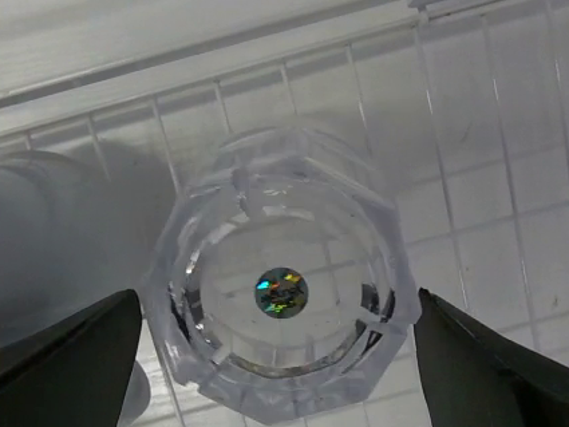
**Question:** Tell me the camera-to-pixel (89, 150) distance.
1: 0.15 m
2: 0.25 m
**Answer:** 2: 0.25 m

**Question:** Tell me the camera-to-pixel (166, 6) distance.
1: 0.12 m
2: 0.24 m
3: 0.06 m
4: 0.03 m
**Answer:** 2: 0.24 m

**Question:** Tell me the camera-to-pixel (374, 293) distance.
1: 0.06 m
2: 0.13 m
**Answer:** 2: 0.13 m

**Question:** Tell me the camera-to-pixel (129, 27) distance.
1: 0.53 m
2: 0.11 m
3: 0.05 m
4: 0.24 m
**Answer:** 4: 0.24 m

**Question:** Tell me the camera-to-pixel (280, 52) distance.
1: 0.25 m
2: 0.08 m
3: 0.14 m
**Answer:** 1: 0.25 m

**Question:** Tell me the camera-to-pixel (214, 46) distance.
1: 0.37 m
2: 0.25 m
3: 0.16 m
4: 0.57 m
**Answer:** 2: 0.25 m

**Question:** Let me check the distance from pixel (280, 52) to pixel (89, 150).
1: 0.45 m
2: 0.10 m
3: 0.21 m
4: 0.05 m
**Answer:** 2: 0.10 m

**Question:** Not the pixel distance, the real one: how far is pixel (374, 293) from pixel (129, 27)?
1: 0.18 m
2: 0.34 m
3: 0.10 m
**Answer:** 1: 0.18 m

